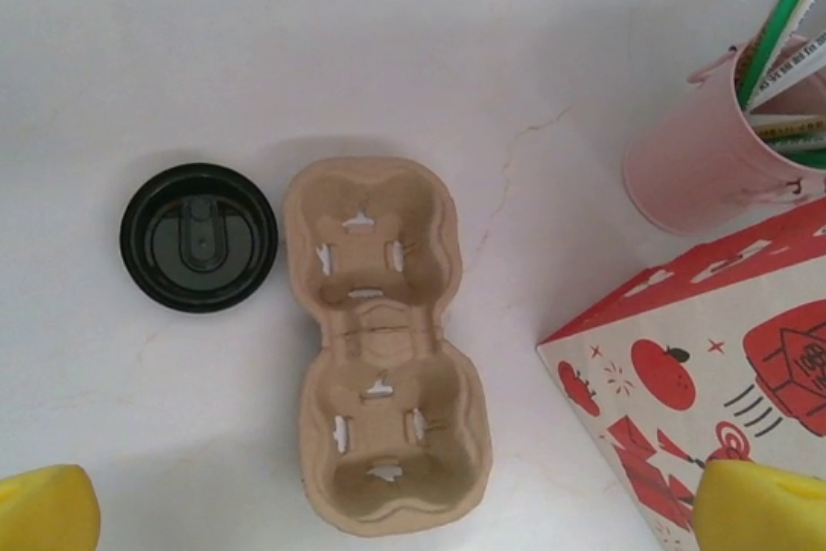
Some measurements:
Q: Looking down the gripper's axis, how far ahead of the tips is the black lid near column 200, row 236? Use cm.
A: 26.9
Q: For alignment with the black lid near column 200, row 236, is a left correction of the hand required?
A: yes
